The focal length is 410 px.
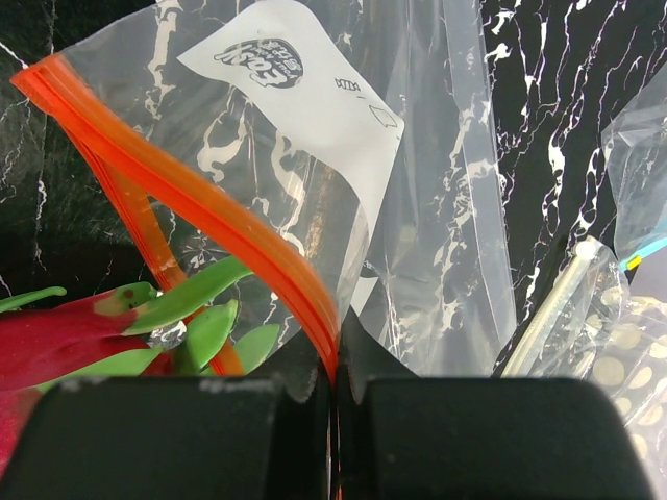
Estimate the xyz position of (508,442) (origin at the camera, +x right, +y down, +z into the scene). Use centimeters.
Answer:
(1.3, 1.4, 3.1)

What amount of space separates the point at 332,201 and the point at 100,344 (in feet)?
0.486

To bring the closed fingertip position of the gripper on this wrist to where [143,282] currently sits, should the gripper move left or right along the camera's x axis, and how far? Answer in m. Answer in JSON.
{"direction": "left", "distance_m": 0.095}

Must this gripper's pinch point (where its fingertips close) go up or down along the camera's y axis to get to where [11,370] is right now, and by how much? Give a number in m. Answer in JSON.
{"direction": "down", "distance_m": 0.022}

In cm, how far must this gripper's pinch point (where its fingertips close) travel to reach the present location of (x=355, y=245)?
12.8

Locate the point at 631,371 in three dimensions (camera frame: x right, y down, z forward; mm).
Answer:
(299, 119, 411)

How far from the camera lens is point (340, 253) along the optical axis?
0.893 ft

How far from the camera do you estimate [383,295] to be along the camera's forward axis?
29.6cm

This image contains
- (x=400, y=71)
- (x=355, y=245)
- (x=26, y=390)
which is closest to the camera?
(x=26, y=390)

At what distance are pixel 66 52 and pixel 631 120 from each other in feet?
1.166

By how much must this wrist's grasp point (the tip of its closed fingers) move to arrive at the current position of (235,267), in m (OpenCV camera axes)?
(-0.047, -0.013, 0.047)

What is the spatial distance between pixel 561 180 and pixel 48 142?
0.350 m

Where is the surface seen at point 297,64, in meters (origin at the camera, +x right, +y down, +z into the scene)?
(-0.022, -0.104, 0.222)

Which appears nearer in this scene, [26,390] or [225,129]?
[26,390]

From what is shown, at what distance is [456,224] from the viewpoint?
303mm

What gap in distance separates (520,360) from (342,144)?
267 millimetres

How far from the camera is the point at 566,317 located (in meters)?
0.370

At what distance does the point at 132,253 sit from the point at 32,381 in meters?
0.086

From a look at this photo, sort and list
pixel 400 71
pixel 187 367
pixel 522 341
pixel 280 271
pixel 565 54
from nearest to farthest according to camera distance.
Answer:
pixel 280 271 → pixel 187 367 → pixel 400 71 → pixel 565 54 → pixel 522 341

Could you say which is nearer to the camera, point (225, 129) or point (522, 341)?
point (225, 129)

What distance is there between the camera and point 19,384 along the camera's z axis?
142 mm

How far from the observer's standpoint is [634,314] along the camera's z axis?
0.405 meters

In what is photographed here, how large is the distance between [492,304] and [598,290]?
113 millimetres

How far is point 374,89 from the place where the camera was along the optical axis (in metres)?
0.243

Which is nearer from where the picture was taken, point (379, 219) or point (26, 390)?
point (26, 390)

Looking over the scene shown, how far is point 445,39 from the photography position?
9.91 inches

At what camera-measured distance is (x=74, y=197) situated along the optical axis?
0.648 ft
